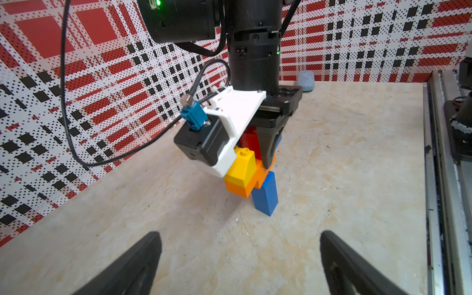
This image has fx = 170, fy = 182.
Prompt: Should the TCP slide left or right to align with the tall blue lego brick at <264, 196>? Reply in plain English.
Response: Confirmed: right.

Prompt: What lateral offset do the fingertips have to make up to be aligned with the yellow brick at <241, 171>, in mm? Reply in plain English.
Response: 4 mm right or so.

Prompt: Camera-to-tall blue lego brick at <264, 196> range, in mm? Reply in plain English.
Response: Its depth is about 262 mm.

